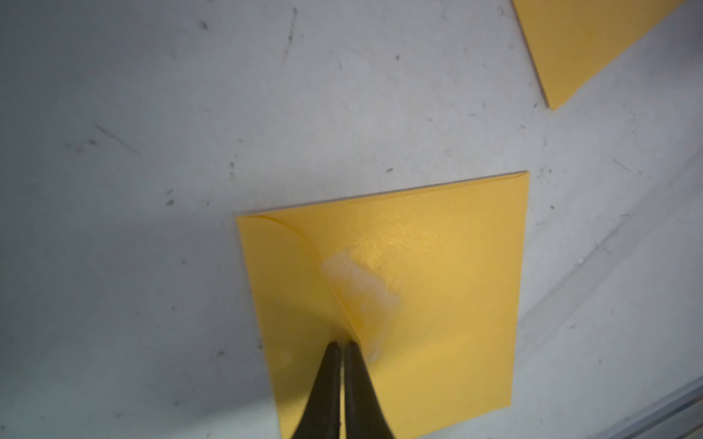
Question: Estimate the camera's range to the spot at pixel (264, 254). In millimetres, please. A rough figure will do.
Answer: 77 mm

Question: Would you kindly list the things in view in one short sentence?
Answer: There are two yellow envelopes on a pale, speckled surface, with dark gripper tips at the bottom edge.

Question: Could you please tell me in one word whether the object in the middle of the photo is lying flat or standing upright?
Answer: Flat

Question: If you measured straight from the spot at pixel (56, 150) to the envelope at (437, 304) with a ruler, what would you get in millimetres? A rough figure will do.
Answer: 122 mm

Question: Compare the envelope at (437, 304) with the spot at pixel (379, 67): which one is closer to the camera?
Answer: the spot at pixel (379, 67)

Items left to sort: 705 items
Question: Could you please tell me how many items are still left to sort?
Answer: 705 items

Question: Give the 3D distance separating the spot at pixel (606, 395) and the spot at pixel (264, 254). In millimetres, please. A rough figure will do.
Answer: 192 mm

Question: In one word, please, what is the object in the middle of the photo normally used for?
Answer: Mailing

